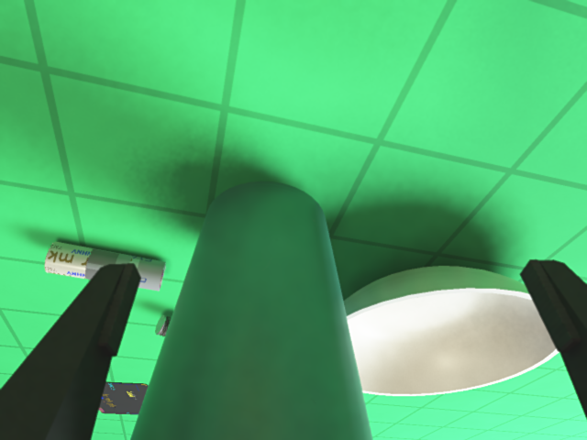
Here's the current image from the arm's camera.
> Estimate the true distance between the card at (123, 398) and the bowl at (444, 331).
approx 27.7 cm
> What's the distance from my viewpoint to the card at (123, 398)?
I'd estimate 34.6 cm.
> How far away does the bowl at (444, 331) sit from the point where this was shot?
That's 24.2 cm.
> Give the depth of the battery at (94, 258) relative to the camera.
Approximately 17.9 cm.
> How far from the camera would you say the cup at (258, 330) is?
10.7 cm from the camera.
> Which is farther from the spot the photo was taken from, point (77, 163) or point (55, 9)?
I think point (77, 163).
